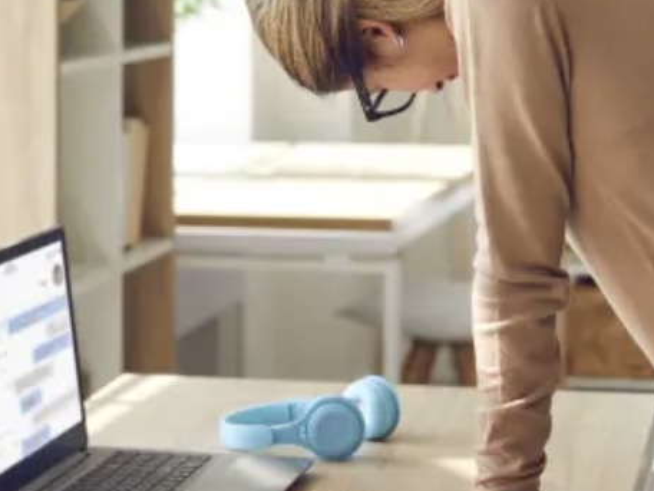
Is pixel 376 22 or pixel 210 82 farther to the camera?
pixel 210 82

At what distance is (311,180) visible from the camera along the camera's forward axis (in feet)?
16.8

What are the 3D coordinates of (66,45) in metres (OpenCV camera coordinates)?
(-0.41, -0.32, 3.72)

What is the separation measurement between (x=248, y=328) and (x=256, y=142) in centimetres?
55

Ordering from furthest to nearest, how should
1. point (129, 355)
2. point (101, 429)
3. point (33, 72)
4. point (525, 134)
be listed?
1. point (129, 355)
2. point (33, 72)
3. point (101, 429)
4. point (525, 134)

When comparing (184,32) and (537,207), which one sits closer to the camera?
(537,207)

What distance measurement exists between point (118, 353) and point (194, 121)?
2503 mm

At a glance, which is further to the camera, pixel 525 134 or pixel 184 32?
pixel 184 32

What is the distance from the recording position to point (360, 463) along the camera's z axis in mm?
2331

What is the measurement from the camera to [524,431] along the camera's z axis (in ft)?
6.00

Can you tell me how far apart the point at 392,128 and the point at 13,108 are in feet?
11.8

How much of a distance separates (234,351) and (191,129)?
61cm

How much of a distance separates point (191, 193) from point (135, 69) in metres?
0.87

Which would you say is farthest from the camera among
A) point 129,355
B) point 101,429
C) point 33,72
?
point 129,355

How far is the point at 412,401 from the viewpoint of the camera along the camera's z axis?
2638 mm

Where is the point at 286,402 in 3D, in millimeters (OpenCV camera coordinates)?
(-43, 167, 2470)

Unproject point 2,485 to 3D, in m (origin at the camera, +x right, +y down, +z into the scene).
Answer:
(-0.29, 0.22, 2.09)

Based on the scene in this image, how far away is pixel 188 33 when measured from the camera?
20.7 feet

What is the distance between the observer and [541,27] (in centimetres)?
172

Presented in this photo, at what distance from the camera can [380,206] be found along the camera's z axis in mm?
4519

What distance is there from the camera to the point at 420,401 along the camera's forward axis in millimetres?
2636

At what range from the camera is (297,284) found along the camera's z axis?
6.68m

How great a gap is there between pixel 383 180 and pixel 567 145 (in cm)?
330
